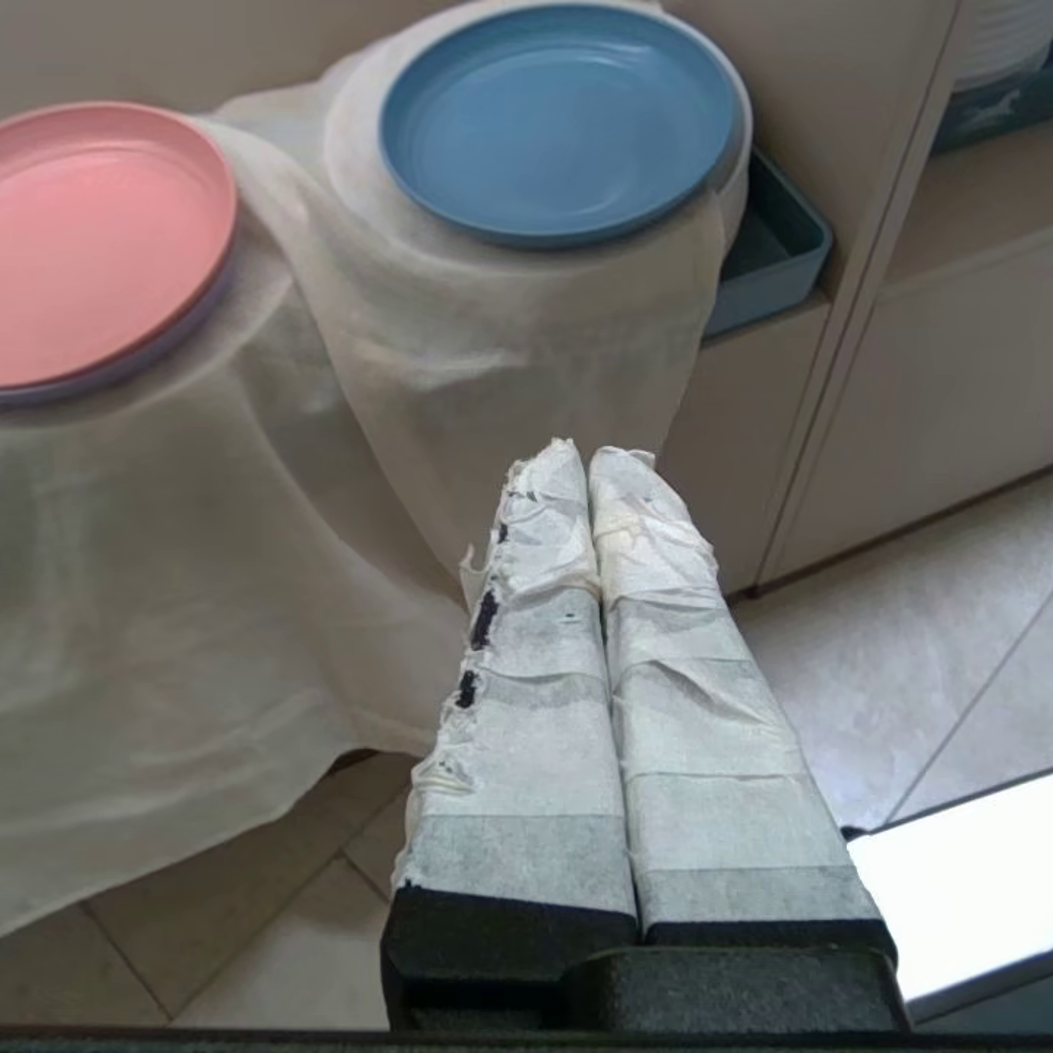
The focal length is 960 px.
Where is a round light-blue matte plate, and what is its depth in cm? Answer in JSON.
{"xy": [559, 114], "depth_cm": 55.3}
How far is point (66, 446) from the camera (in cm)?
44.6
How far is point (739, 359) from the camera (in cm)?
57.5
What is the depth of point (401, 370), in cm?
49.3
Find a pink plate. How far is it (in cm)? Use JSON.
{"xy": [46, 246], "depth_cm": 50.1}
